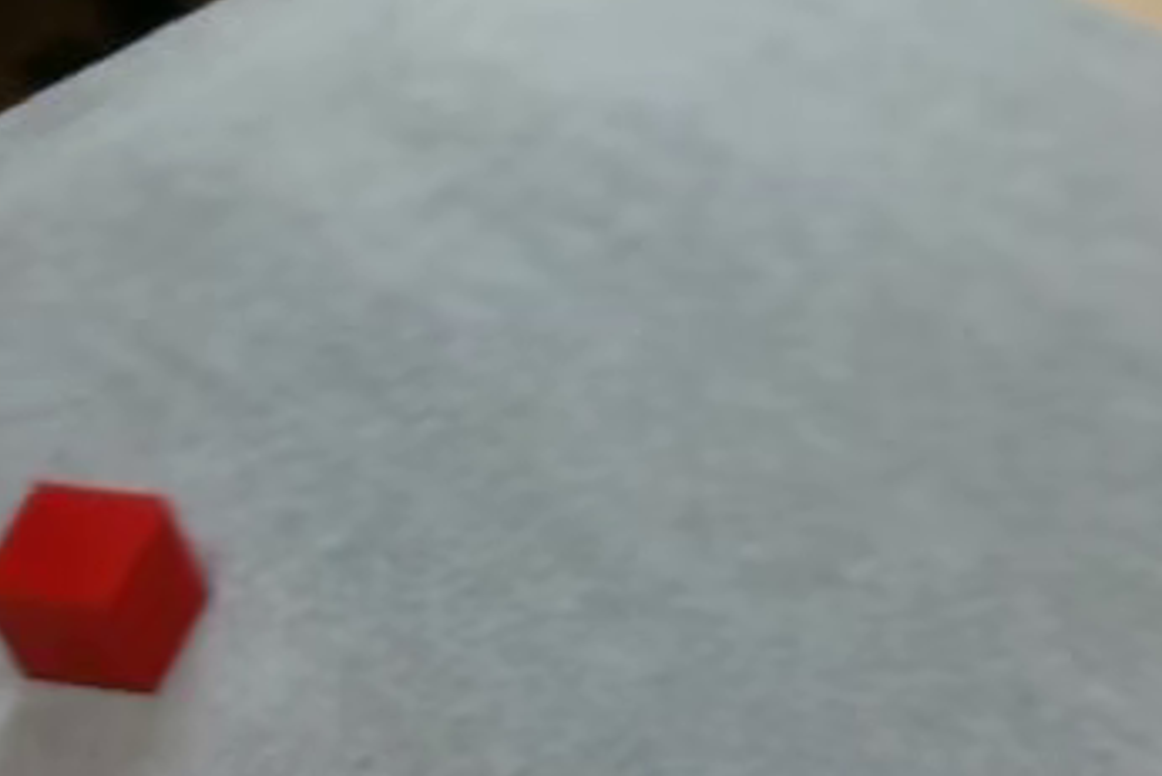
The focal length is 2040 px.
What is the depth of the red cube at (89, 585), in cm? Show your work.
Actual size ≈ 5.3 cm
Endpoints: (78, 687), (101, 490)
Size in pixels = √((101 − 78)² + (687 − 490)²) = 198 px
Depth = focal length × actual size ÷ size in pixels = 2040 × 5.3 ÷ 198 = 54.6 cm
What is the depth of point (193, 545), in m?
0.592
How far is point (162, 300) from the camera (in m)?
0.668
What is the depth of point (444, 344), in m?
0.646
